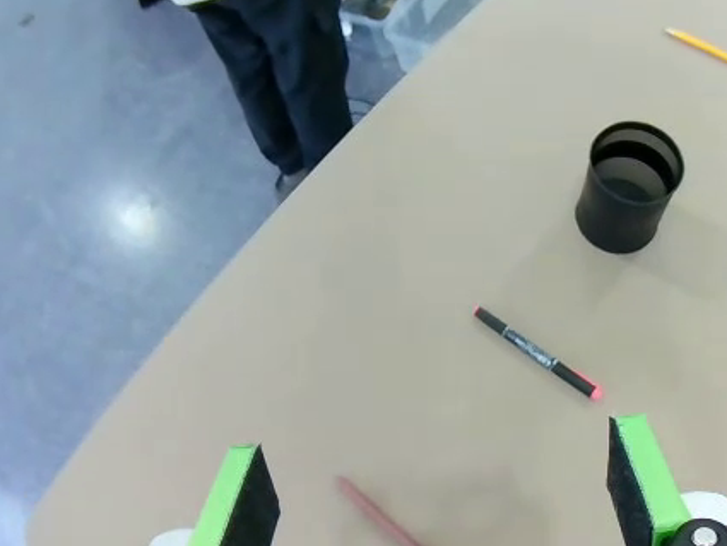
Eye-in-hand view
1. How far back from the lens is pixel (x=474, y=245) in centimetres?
58.7
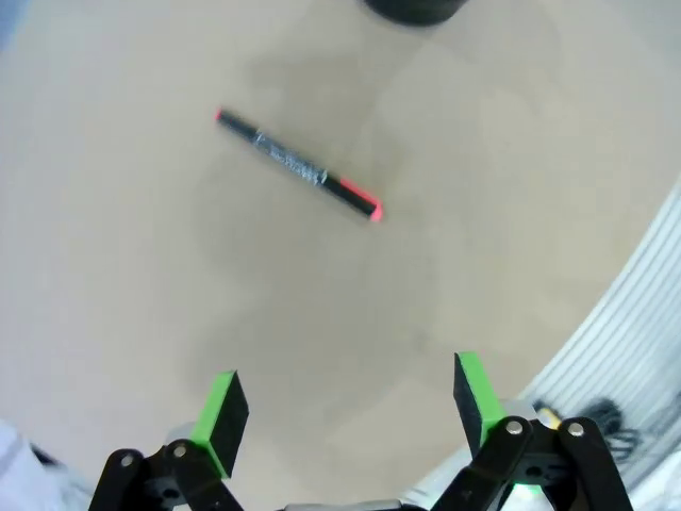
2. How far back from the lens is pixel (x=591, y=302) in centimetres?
32.4
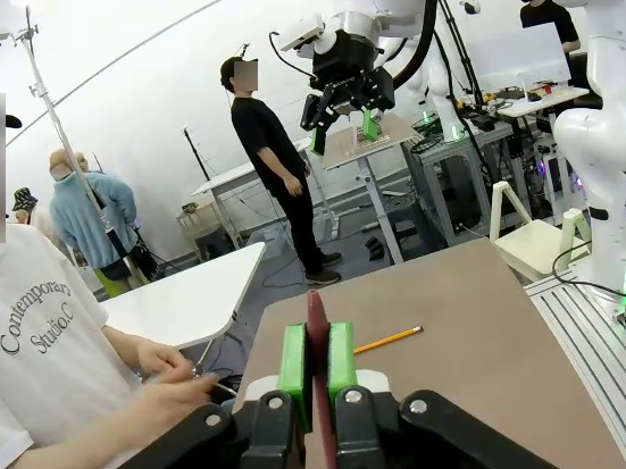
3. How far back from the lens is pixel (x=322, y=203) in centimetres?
442.4
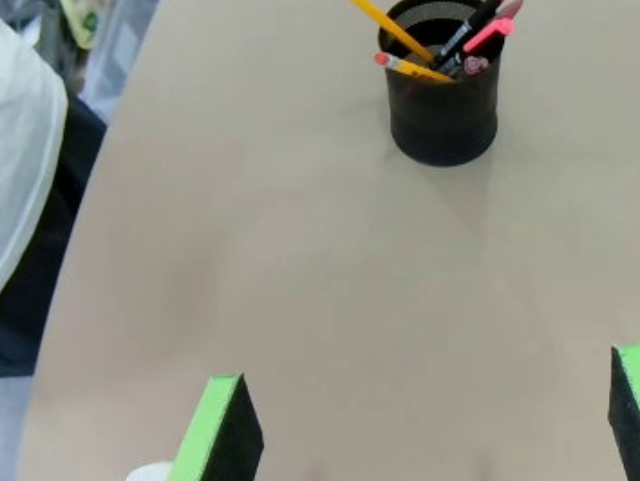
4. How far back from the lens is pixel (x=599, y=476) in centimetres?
36.3
